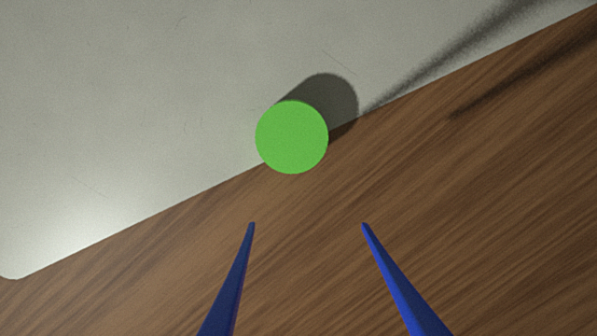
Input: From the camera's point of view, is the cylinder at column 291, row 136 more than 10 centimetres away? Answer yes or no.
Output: Yes
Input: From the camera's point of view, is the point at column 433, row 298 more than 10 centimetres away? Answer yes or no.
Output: Yes
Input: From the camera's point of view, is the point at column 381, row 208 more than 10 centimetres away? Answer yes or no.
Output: Yes
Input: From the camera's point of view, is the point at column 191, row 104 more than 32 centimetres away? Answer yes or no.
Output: No
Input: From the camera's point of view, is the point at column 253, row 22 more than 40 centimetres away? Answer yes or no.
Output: No
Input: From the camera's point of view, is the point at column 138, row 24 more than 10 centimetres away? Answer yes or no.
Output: Yes
